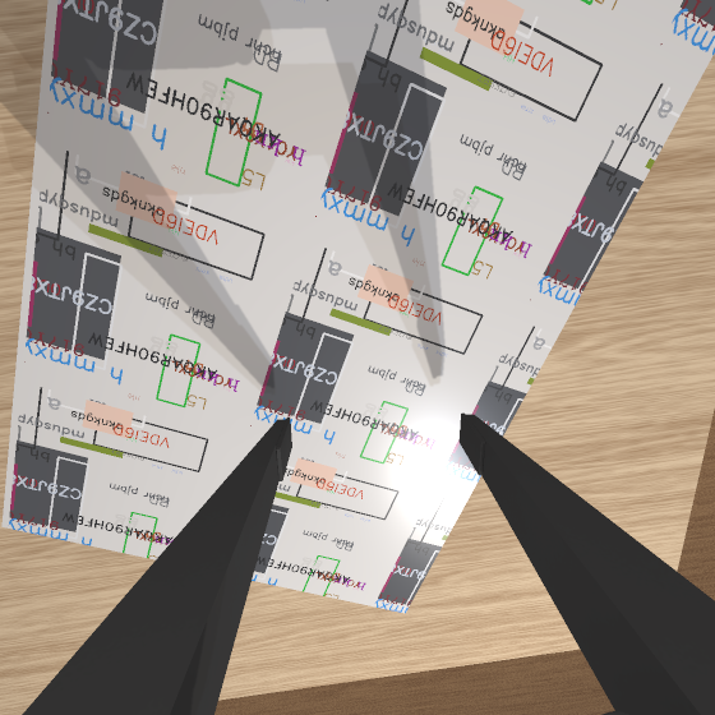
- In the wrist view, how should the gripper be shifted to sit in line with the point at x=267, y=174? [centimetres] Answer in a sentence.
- Lining the jaws up with the point at x=267, y=174 requires a translation of 4.0 cm left and 9.5 cm up.
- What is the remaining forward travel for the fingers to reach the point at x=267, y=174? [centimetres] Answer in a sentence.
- The remaining forward travel before the fingers are even with the point at x=267, y=174 is 1.4 cm.
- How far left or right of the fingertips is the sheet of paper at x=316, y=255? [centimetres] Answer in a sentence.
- Taken left-right from the claw, the sheet of paper is located 2.3 cm left.
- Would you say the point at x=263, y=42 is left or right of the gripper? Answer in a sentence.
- The lateral correction needed for the point at x=263, y=42 is to the left.
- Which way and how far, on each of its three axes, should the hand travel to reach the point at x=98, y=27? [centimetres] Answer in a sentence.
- My fingers reach the point at x=98, y=27 once I move 8.9 cm left, 13.7 cm up and 1.1 cm forward.
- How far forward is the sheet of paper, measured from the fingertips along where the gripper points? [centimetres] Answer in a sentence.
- Along the gripper's pointing direction, the sheet of paper lies ahead of the fingertips by 1.6 cm.
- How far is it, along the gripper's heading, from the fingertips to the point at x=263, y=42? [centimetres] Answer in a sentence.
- The fingertips would come level with the point at x=263, y=42 after a forward move of 1.2 cm.
